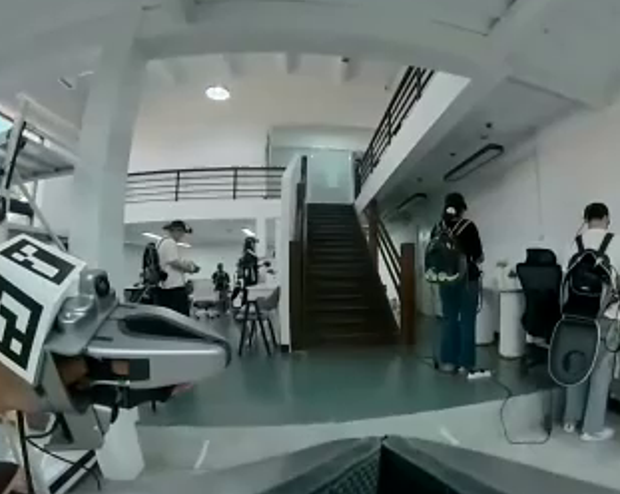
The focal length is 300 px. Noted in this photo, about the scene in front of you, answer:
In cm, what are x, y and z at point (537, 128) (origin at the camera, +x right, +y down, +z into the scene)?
(237.0, -139.9, 261.3)

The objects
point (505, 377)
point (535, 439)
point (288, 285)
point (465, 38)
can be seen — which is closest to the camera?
point (535, 439)

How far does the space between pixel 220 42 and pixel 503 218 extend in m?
3.41

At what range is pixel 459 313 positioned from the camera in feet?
7.39

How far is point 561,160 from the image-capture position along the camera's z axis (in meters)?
2.28

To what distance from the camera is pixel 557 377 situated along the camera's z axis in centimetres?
134.4

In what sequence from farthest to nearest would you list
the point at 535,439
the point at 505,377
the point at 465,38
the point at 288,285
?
1. the point at 288,285
2. the point at 505,377
3. the point at 465,38
4. the point at 535,439

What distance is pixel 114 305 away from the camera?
0.25m

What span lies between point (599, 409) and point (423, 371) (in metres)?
1.47

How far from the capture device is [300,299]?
3451 millimetres

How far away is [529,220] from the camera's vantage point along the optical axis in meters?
2.76

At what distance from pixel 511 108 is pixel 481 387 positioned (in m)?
2.64

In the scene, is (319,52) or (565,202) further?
(565,202)

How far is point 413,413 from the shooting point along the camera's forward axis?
63.44 inches

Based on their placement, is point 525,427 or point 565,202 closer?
point 525,427

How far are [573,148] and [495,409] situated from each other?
2491mm

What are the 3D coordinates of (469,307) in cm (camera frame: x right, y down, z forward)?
(132.1, 49.3, 222.8)

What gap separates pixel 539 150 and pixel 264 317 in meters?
3.61

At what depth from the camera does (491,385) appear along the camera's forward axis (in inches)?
73.25

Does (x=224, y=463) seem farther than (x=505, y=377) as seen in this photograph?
No

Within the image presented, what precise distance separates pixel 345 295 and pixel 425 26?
10.945 ft

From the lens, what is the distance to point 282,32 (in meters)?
1.66

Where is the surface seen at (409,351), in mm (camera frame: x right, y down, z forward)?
(1070, 1149, 3028)
